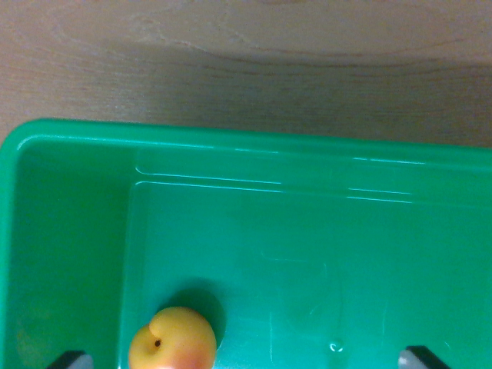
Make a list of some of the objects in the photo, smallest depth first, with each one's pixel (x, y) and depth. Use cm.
1. yellow peach: [177, 337]; 32.6 cm
2. green plastic bin: [314, 252]; 36.4 cm

